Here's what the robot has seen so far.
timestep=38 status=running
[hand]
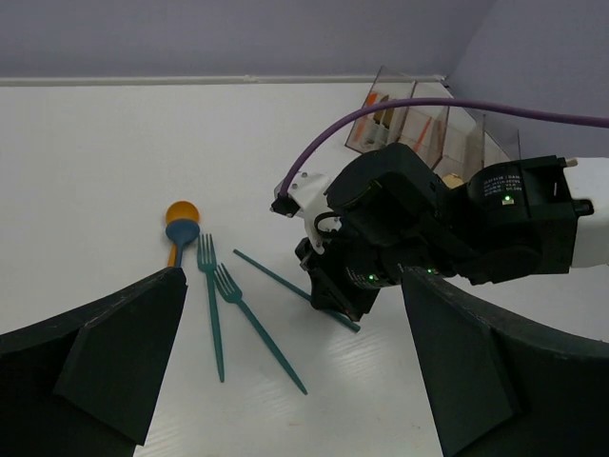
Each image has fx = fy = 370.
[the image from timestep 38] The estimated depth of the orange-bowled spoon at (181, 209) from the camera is 48.2 centimetres.
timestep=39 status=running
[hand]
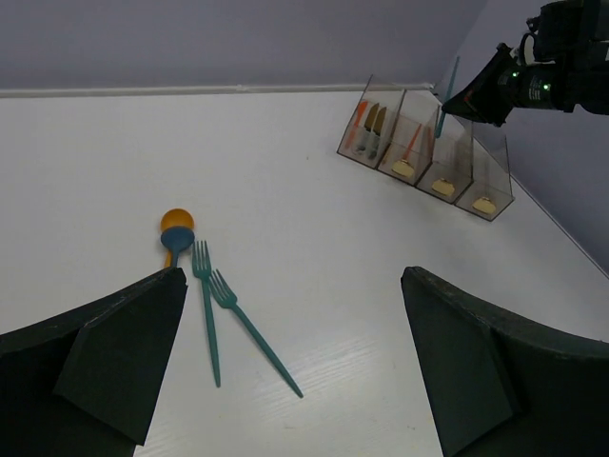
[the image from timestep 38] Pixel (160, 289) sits 12.7 centimetres from the camera.
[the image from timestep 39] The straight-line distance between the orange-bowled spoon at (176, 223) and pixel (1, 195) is 21.1 centimetres.
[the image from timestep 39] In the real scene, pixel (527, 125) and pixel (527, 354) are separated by 91.4 centimetres, point to point.
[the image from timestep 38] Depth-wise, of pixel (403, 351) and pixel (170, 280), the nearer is pixel (170, 280).
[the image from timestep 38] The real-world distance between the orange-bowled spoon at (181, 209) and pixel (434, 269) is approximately 33.0 centimetres.
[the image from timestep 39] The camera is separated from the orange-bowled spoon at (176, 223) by 48.0 centimetres.
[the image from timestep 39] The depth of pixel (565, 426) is 6.0 centimetres.
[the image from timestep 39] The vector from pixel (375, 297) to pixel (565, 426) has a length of 45.7 centimetres.
